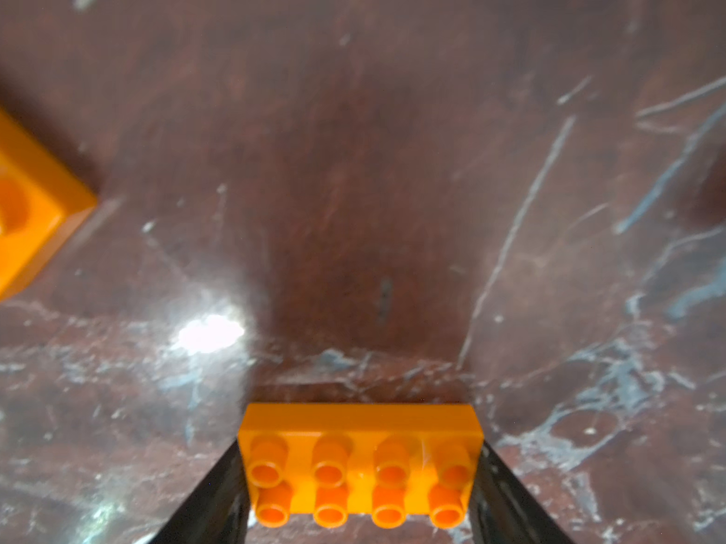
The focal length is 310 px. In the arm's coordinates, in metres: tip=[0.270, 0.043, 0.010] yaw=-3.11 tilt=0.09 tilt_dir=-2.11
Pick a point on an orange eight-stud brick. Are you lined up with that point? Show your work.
Orange eight-stud brick: pixel (361, 474)
Where the gripper would land: (359, 452)
Gap right in the image ≈ 0.000 m
Gap up in the image ≈ 0.004 m
Image right, in the arm's axes = (cos(yaw), sin(yaw)) = (cos(-3.11), sin(-3.11)) = (-1.000, -0.032)
Image up, in the arm's axes = (-sin(yaw), cos(yaw)) = (0.032, -1.000)
Move = gap right × image right + gap up × image up = 0.000 × (-1.000, -0.032) + 0.004 × (0.032, -1.000) = (0.000, -0.004) m
New position = tip + move = (0.270, 0.043) + (0.000, -0.004) = (0.270, 0.039) m
Length of the move = √(0.000² + (-0.004)²) = 0.004 m
Lined up (within 0.02 m)? 0.004 < 0.02, so yes
